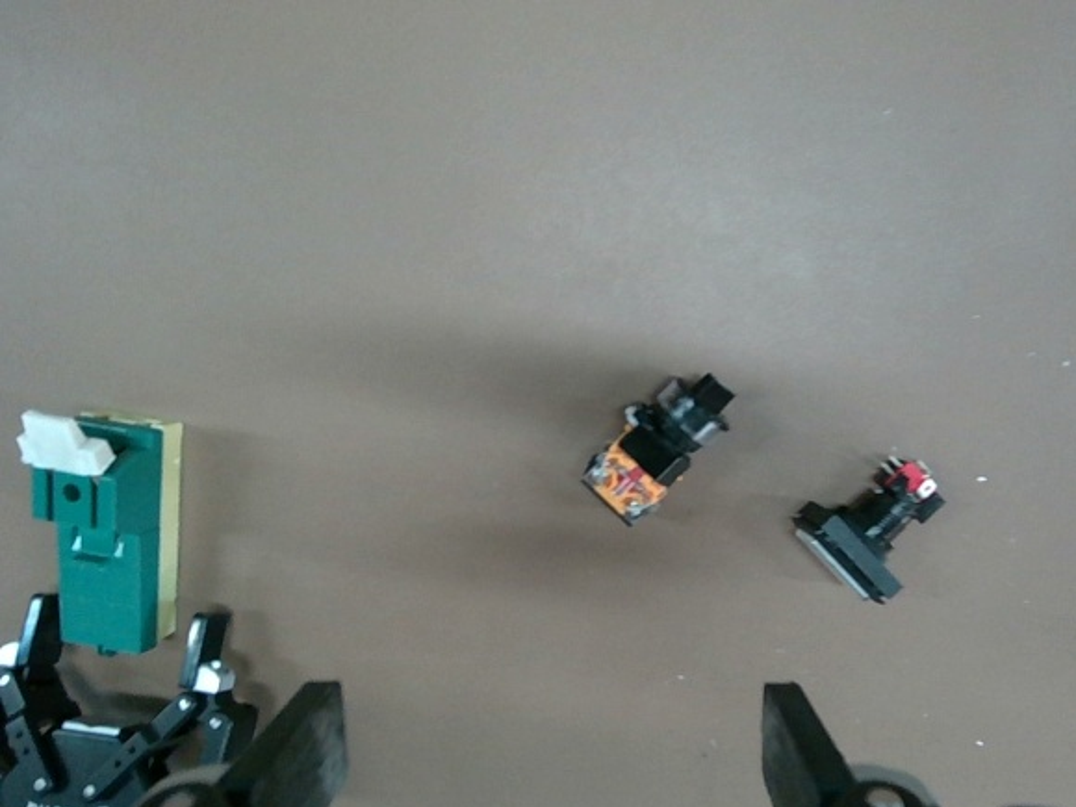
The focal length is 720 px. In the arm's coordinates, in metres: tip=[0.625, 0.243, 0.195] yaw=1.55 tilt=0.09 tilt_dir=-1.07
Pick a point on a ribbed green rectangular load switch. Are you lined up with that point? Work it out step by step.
Ribbed green rectangular load switch: pixel (104, 472)
Going straight down, the gripper lands at: (602, 511)
Offset right in the picture: about -0.232 m
Offset up in the picture: about 0.023 m
Picture right, in the arm's axes = (cos(yaw), sin(yaw)) = (cos(1.55), sin(1.55)) = (0.021, 1.000)
Picture up, in the arm's axes = (-sin(yaw), cos(yaw)) = (-1.000, 0.021)
Move = offset right * picture right + offset up * picture up = -0.232 * (0.021, 1.000) + 0.023 * (-1.000, 0.021) = (-0.028, -0.232) m
Target = tip + move = (0.625, 0.243) + (-0.028, -0.232) = (0.597, 0.011) m
Distance to move = sqrt((-0.028)^2 + (-0.232)^2) = 0.234 m
Lined up (within 0.02 m)? 0.234 >= 0.02, so no
